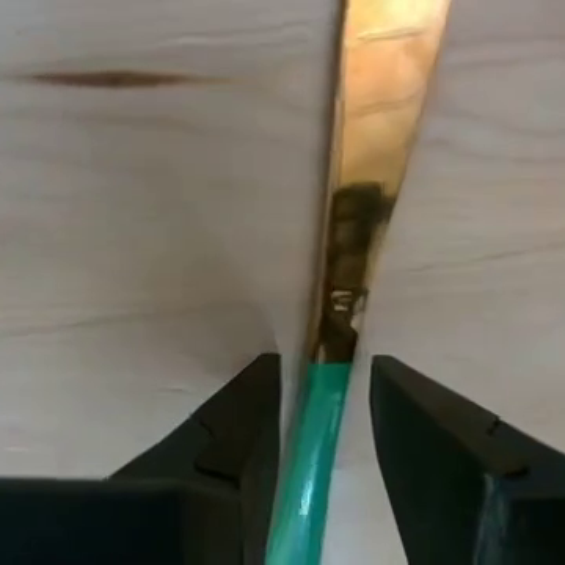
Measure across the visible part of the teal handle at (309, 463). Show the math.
Actual span ~ 1.1 cm
Opposite edges: (287, 460), (332, 467)
Span in the image = sqrt((332 - 287)**2 + (467 - 460)**2) = 46 px
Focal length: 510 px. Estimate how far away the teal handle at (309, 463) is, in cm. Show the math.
Depth = focal length * actual span / span in the image = 510 * 1.1 / 46 = 12.2 cm
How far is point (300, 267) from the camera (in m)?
0.103
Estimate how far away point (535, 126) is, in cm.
10.0
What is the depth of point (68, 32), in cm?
8.1
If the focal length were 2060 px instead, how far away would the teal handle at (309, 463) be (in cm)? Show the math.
Depth = focal length * actual span / span in the image = 2060 * 1.1 / 46 = 49.3 cm
